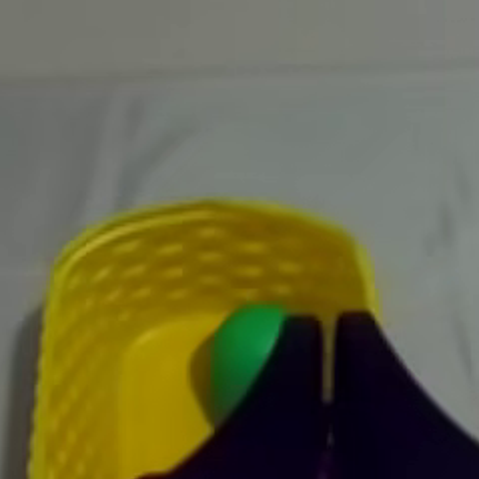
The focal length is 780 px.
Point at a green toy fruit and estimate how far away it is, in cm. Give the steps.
Pixel: (247, 333)
Edge pixels: (213, 391), (267, 304)
Apparent size = sqrt((267 - 213)^2 + (391 - 304)^2) = 102 px
Actual size: about 6.6 cm
Depth = focal length * actual size / apparent size = 780 * 6.6 / 102 = 50.5 cm
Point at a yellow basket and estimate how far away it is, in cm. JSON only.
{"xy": [159, 271], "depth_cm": 47.8}
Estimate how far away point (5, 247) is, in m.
0.571
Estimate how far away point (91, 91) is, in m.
0.704
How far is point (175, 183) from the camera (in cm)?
63.2
